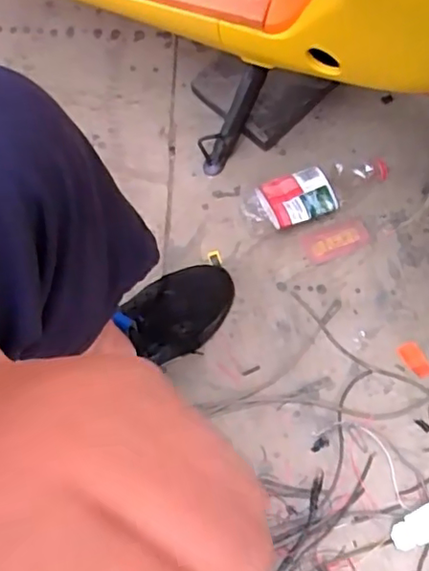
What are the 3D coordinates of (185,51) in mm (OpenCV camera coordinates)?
(-44, -359, 938)

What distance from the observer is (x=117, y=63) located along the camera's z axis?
0.959 m

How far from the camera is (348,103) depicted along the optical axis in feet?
2.926

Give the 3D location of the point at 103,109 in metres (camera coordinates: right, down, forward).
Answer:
(-0.170, -0.270, 0.936)

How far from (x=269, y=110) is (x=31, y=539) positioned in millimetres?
821

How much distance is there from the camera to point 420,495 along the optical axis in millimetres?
671

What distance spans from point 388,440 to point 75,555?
0.657m

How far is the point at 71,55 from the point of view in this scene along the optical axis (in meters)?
0.981

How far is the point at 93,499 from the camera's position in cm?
11.1

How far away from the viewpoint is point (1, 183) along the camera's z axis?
28.0 cm

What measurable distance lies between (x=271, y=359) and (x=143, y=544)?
2.139 ft

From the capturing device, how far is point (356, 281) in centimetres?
78.3

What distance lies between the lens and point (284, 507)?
67.6 centimetres

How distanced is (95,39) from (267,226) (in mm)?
443

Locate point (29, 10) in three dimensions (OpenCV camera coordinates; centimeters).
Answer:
(-30.5, -45.0, 101.8)

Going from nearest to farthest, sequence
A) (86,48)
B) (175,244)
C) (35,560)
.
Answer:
(35,560)
(175,244)
(86,48)

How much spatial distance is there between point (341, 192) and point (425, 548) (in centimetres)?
47.9

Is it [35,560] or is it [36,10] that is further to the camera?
[36,10]

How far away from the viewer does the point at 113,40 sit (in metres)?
0.965

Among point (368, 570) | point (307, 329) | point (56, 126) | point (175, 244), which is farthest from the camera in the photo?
point (175, 244)

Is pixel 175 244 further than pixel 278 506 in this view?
Yes

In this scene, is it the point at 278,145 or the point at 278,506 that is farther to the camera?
the point at 278,145
